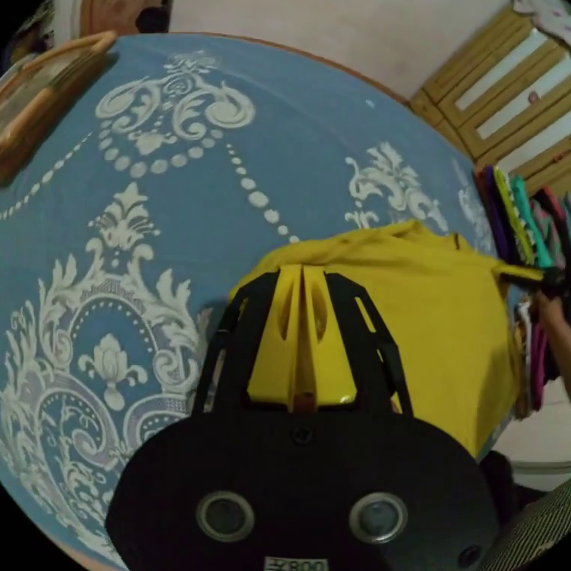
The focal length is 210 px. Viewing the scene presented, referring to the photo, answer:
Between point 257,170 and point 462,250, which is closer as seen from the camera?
point 257,170

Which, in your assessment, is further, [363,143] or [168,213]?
[363,143]

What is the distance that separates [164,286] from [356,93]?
0.791 metres

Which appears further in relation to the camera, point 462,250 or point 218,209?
point 462,250

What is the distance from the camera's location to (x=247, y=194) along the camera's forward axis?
1.000 ft

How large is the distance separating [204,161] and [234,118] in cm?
13.1

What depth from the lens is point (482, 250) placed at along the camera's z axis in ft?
1.911

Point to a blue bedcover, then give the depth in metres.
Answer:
(164,208), 0.260 metres

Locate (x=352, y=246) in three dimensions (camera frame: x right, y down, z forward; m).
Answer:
(0.102, -0.059, 0.309)

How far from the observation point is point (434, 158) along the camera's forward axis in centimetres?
59.5

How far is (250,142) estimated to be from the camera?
1.075 ft

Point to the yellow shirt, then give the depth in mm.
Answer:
(421, 314), 341 mm

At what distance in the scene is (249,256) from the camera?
0.941 feet

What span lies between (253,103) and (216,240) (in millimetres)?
336

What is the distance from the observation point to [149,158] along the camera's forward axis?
26.4 cm

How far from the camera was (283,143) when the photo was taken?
351mm

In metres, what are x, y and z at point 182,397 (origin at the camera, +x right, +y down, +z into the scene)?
(-0.124, 0.132, 0.219)

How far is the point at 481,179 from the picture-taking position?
0.706 meters

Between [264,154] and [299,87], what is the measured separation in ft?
1.014
